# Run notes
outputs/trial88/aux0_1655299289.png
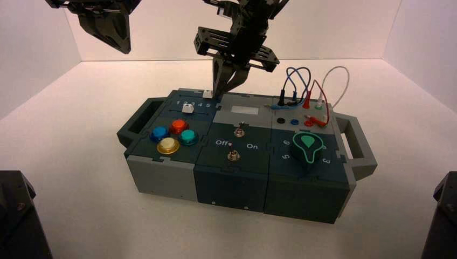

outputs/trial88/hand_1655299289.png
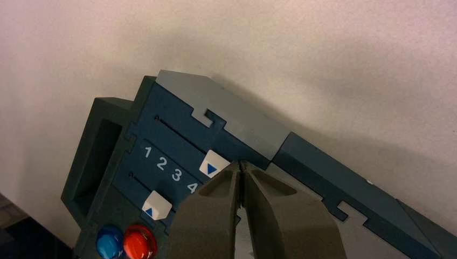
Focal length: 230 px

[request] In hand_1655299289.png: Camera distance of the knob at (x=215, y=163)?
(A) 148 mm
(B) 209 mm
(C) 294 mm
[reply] A
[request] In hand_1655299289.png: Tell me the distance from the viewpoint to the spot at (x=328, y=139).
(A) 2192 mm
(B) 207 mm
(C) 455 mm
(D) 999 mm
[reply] B
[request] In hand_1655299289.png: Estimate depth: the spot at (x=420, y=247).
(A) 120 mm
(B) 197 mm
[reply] A
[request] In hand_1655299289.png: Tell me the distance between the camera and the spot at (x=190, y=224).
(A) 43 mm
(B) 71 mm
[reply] B
